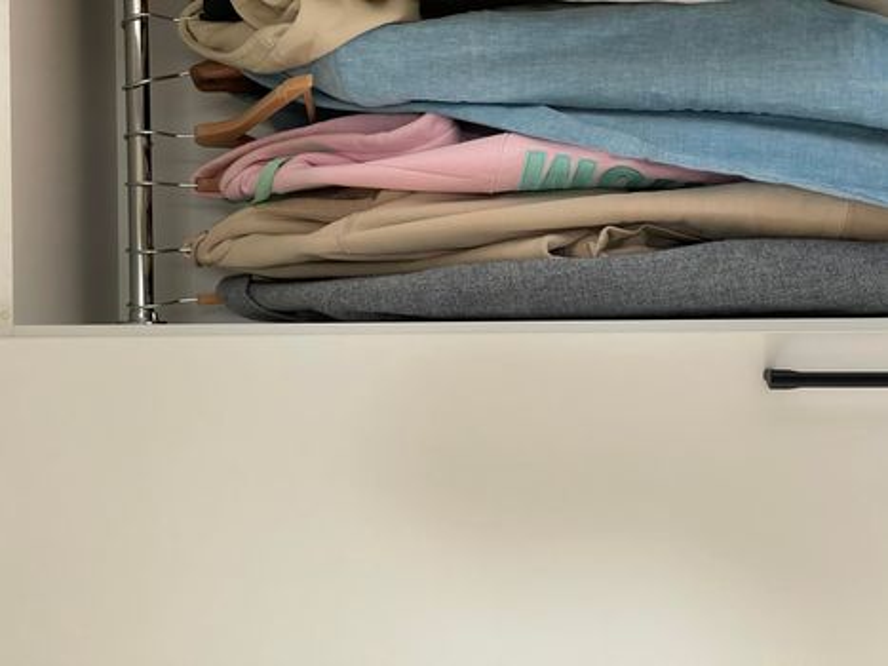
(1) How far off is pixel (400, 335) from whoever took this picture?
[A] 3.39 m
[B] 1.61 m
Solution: B
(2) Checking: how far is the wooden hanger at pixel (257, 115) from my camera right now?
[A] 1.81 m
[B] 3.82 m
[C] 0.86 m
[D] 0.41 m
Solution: A
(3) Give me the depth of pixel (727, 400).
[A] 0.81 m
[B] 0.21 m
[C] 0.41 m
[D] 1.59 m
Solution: D
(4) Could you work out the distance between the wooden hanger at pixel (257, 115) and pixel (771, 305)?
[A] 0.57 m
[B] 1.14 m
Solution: A
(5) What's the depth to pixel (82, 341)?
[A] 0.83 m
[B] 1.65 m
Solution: B
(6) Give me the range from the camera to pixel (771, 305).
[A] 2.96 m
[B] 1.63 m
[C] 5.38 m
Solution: B
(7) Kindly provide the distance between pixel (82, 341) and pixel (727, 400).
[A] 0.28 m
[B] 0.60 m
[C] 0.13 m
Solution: B
